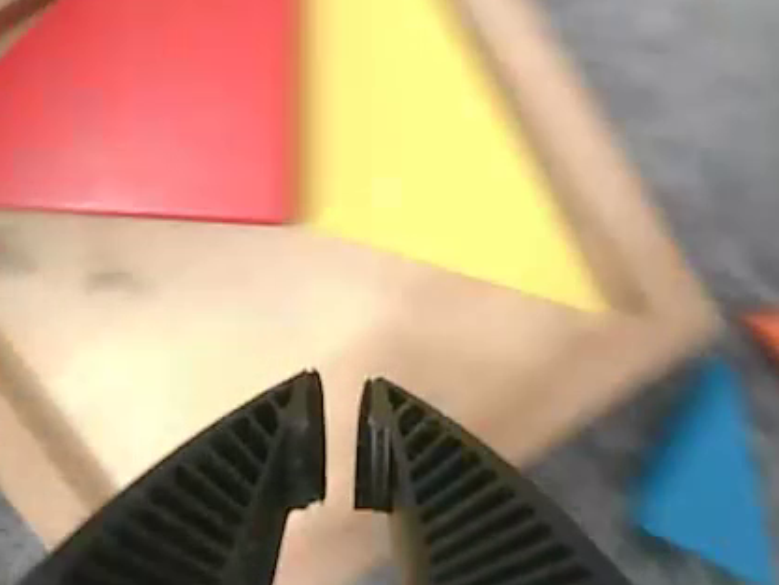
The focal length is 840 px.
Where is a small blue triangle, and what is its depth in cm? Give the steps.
Position in the image: (708, 473)
Edge pixels: (630, 492), (759, 472)
Apparent size = √((759 - 630)² + (492 - 472)²) = 131 px
Physical size ≈ 2.4 cm
Distance = focal length × physical size / apparent size = 840 × 2.4 / 131 = 15.4 cm
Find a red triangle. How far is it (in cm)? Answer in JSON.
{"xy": [150, 81], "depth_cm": 13.8}
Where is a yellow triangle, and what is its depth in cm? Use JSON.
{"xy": [410, 137], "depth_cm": 14.5}
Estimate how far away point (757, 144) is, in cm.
16.6
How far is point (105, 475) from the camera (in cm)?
14.9
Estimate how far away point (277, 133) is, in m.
0.141
